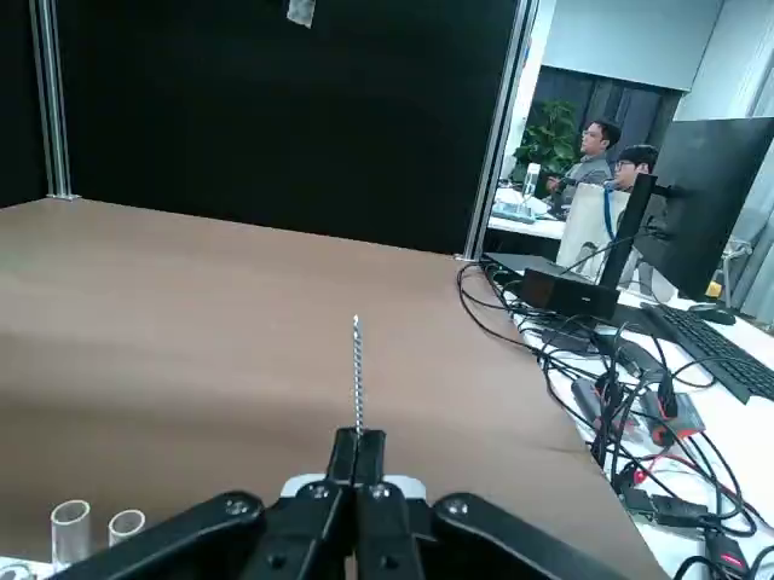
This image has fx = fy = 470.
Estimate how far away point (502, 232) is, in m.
1.959
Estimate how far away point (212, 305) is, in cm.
79.9
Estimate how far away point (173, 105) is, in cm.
121.0
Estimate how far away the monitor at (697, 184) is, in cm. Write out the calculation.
Physical size ~ 30.0 cm
Edges: (661, 271), (726, 119)
Apparent size = sqrt((726 - 661)**2 + (271 - 119)**2) = 165 px
Depth = focal length * physical size / apparent size = 470 * 30.0 / 165 = 85.5 cm
